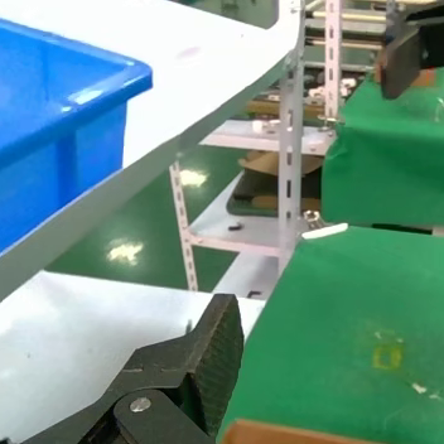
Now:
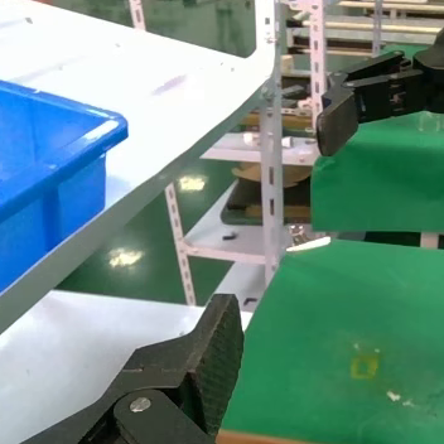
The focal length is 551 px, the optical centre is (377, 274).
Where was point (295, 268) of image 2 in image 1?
[311, 253]
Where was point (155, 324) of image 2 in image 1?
[160, 312]
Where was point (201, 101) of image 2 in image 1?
[224, 66]
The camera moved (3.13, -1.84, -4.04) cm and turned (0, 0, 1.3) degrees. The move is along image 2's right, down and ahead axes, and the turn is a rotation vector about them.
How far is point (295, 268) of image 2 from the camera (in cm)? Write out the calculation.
In image 1: (311, 253)
Lens distortion: small
Corrected for the turn = (311, 253) rotated by (0, 0, -1.3) degrees = (311, 255)
Shift in x = 311 - 295 = 16 px
Pixels from centre = 311 - 377 = -66 px
Depth = (focal length · move right - pixels from centre · move ahead) / shift = (551 · 3.13 - (-66) · (-4.04)) / 16 = (1724.63 - 266.64) / 16 = 1457.99 / 16 = 91.1 cm
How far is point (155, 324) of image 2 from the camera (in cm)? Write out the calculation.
In image 1: (160, 312)
Lens distortion: small
Corrected for the turn = (160, 312) rotated by (0, 0, -1.3) degrees = (161, 317)
Shift in y = 317 - 324 = -7 px, too small to triangulate
Depth by eye ≈ 94.2 cm
